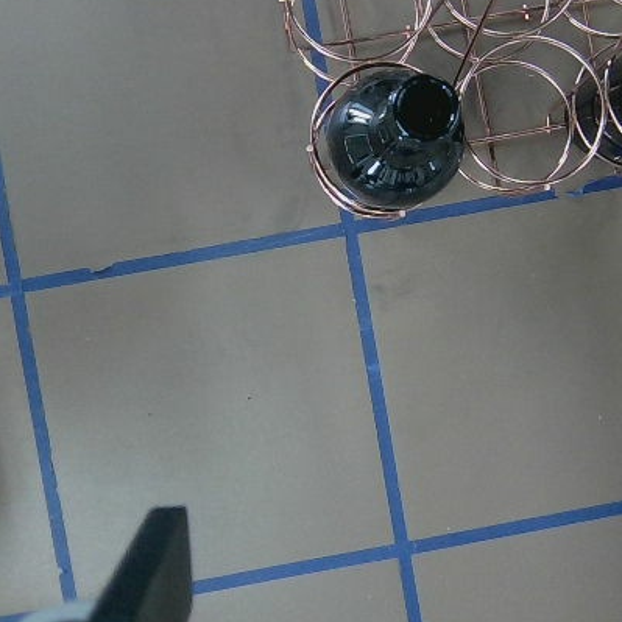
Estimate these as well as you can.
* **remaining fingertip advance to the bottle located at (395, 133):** 5 inches
